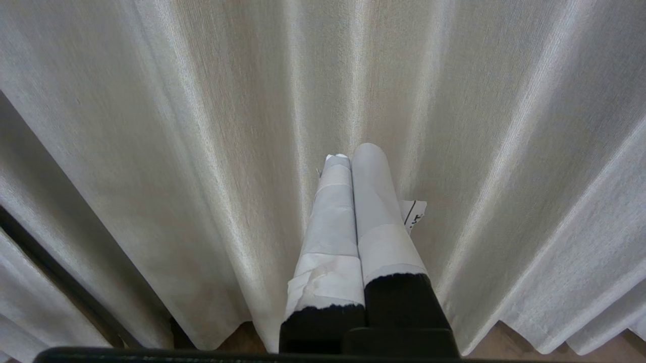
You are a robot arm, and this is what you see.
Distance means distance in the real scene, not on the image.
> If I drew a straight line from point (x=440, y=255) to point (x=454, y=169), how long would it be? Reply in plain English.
The Euclidean distance from point (x=440, y=255) to point (x=454, y=169) measures 16.9 centimeters.
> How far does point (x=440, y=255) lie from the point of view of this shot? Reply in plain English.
The image puts point (x=440, y=255) at a depth of 51.7 centimeters.
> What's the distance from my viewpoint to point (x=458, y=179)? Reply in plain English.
The camera sees point (x=458, y=179) at a depth of 42.1 centimeters.
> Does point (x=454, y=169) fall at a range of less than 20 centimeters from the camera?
no
